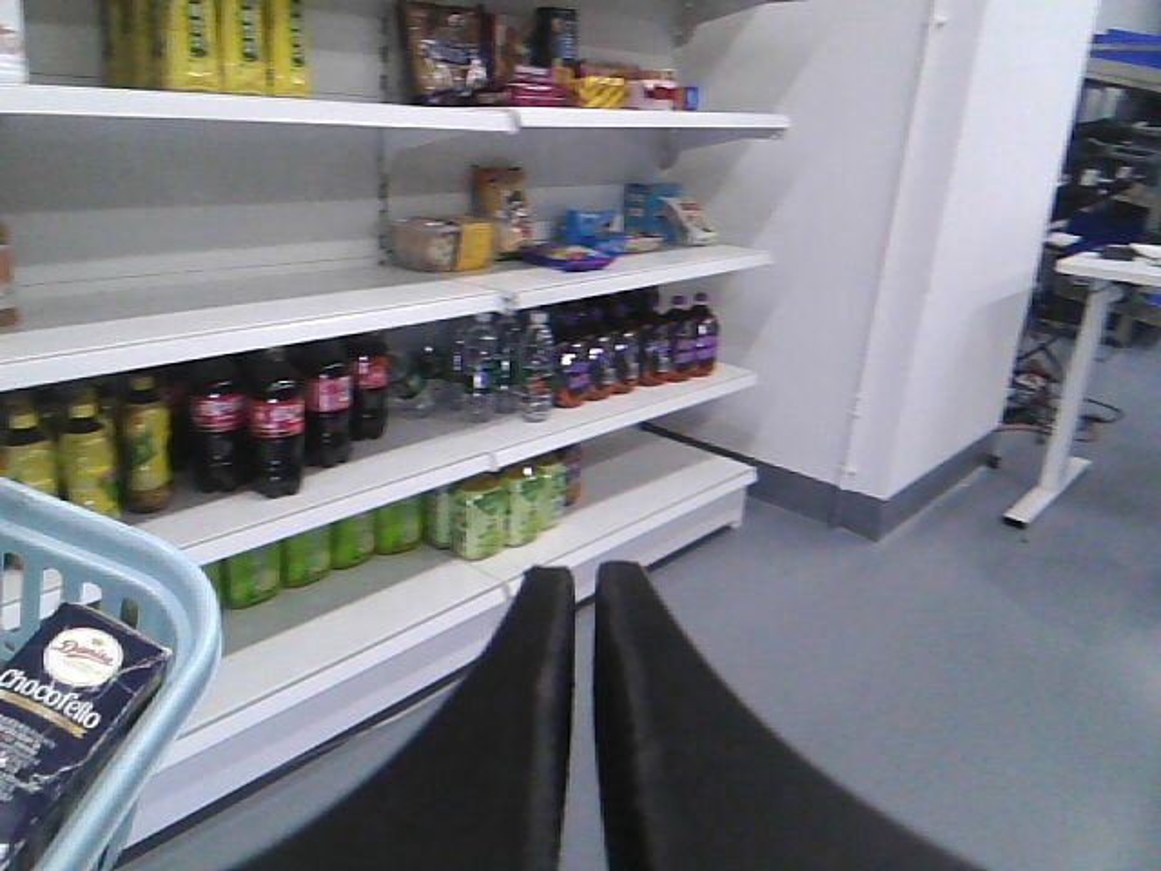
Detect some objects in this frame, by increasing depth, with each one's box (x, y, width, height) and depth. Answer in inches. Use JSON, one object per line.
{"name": "white shelf", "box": [0, 85, 515, 49], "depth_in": 43.9}
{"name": "yellow package", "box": [154, 0, 67, 91], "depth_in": 46.3}
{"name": "yellow package", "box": [218, 0, 50, 94], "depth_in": 48.0}
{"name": "yellow package", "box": [265, 0, 47, 96], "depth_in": 50.1}
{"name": "dark soda bottle", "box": [189, 357, 60, 135], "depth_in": 53.0}
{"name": "dark soda bottle", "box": [249, 348, 56, 149], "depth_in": 53.3}
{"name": "white shelf", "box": [132, 432, 623, 408], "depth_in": 55.4}
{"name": "dark soda bottle", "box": [299, 339, 53, 129], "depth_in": 57.7}
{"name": "dark soda bottle", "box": [346, 334, 44, 107], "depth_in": 61.4}
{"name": "white shelf", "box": [140, 365, 615, 199], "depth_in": 63.1}
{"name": "white shelf", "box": [473, 245, 300, 63], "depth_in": 63.7}
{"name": "black package", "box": [399, 0, 89, 105], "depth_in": 63.9}
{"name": "yellow package", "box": [450, 216, 45, 54], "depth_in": 67.4}
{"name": "black package", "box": [532, 7, 47, 66], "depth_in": 68.5}
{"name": "clear water bottle", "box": [463, 312, 36, 111], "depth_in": 69.7}
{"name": "clear water bottle", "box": [517, 310, 38, 111], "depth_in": 70.0}
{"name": "clear water bottle", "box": [495, 312, 27, 102], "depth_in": 71.1}
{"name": "white table", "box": [1003, 252, 158, 276], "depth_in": 104.3}

